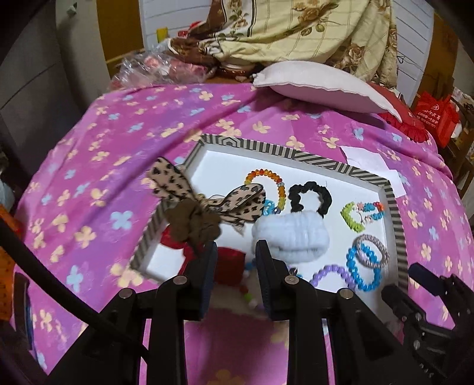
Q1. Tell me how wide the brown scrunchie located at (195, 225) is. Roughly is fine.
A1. Close to 5 centimeters.

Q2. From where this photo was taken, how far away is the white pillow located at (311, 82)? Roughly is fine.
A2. Roughly 31 centimeters from the viewpoint.

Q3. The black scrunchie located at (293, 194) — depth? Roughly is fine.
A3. I'd estimate 25 centimeters.

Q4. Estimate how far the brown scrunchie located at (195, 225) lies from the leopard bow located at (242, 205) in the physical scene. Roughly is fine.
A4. The distance is about 6 centimeters.

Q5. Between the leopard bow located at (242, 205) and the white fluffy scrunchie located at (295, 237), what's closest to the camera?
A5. That would be the white fluffy scrunchie.

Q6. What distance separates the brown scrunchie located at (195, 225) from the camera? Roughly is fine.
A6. The brown scrunchie located at (195, 225) sits about 19 centimeters away.

